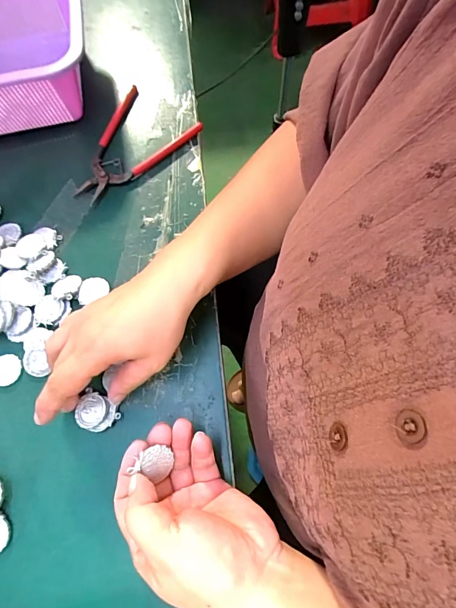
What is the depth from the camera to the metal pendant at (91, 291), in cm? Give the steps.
Edges: (78, 290), (110, 290)
Actual size across the view ~ 2.9 cm
Size in the image = 110 - 78 = 32 px
Focal length ~ 350 px
Distance = focal length * actual size / size in the image = 350 * 2.9 / 32 = 31.7 cm
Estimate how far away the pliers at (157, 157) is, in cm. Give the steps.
Edges: (136, 86), (74, 196)
Actual size across the view ~ 13.9 cm
Size in the image = sqrt((136 - 74)**2 + (196 - 86)**2) = 126 px
Distance = focal length * actual size / size in the image = 350 * 13.9 / 126 = 38.6 cm
